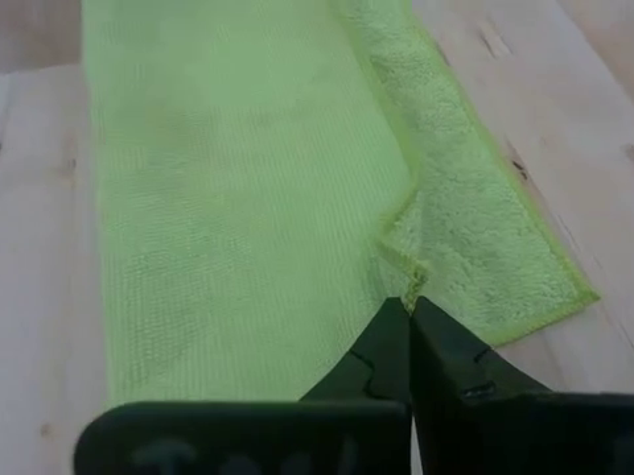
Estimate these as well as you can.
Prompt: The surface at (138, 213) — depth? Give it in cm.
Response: The surface at (138, 213) has a depth from the camera of 18.4 cm.

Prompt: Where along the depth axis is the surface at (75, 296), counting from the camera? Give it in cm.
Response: From the lens, the surface at (75, 296) is about 16.9 cm away.

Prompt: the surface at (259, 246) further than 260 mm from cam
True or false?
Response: false

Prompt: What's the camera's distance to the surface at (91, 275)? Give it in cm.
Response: The surface at (91, 275) sits 17.2 cm from the camera.

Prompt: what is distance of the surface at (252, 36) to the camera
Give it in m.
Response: Measured from the camera, the surface at (252, 36) is 0.231 m away.

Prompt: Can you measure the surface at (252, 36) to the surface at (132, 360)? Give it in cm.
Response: The actual distance between the surface at (252, 36) and the surface at (132, 360) is close to 17.1 cm.

